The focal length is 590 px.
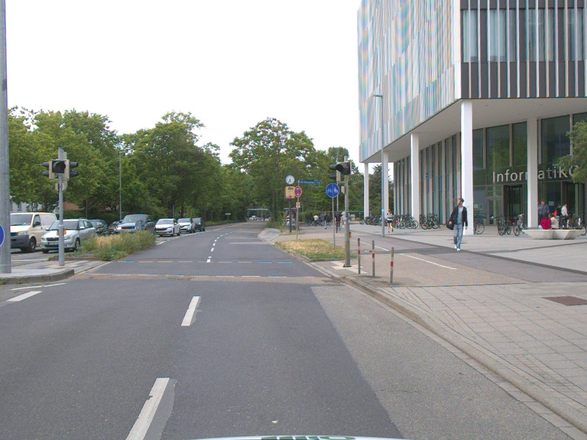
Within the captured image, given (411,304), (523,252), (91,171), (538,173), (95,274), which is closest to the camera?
(411,304)

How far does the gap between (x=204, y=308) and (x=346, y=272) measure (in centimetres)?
738

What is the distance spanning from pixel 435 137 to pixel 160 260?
131 feet

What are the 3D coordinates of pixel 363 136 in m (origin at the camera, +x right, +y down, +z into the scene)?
(9.08, -10.31, 76.77)

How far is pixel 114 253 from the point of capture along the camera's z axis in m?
22.7

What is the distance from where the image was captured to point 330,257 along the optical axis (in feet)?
70.4

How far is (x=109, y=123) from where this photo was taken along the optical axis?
252 ft

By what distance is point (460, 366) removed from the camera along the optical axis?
6.25 m

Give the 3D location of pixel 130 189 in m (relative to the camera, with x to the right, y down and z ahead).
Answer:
(-18.05, -3.23, 65.20)

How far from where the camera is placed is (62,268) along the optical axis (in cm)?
1759

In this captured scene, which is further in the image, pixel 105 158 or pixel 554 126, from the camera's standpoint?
pixel 105 158

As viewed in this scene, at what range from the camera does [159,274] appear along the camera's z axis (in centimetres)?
1619

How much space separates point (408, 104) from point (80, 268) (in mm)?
37947

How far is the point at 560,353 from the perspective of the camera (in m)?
6.65

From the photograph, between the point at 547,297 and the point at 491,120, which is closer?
the point at 547,297

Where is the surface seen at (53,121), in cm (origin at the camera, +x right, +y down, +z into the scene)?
(-2415, -944, 5880)

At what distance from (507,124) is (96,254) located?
37.5m

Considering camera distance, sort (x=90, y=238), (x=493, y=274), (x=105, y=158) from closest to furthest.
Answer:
(x=493, y=274)
(x=90, y=238)
(x=105, y=158)

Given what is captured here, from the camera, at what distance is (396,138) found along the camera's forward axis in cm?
5631

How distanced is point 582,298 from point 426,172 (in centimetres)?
5561

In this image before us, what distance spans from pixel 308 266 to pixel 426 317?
10661 mm

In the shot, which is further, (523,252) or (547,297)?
(523,252)

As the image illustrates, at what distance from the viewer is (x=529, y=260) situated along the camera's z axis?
1715cm
